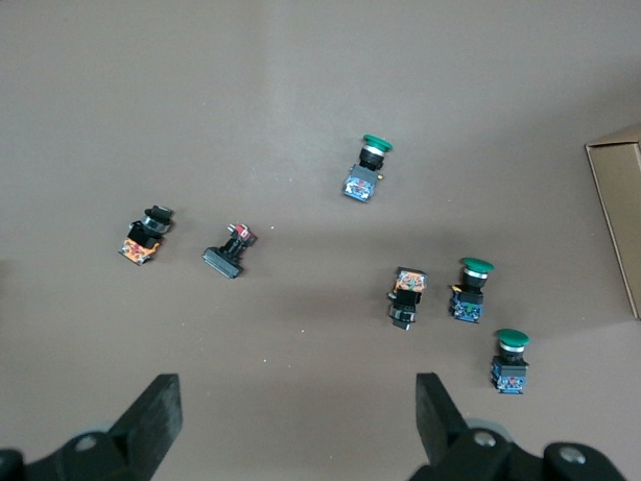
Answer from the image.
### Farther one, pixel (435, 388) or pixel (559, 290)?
Pixel (559, 290).

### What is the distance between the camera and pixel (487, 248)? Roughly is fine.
About 523mm.

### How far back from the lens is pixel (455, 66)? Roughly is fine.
About 494mm.

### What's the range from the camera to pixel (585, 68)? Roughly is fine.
About 489mm.

